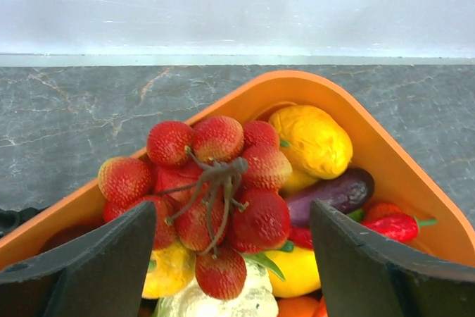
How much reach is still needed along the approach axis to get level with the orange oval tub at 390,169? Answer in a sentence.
The forward offset of the orange oval tub at 390,169 from the gripper's fingertips along the tool axis is 10.2 cm.

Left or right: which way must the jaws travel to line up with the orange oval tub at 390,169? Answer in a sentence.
The orange oval tub at 390,169 lies to the gripper's right.

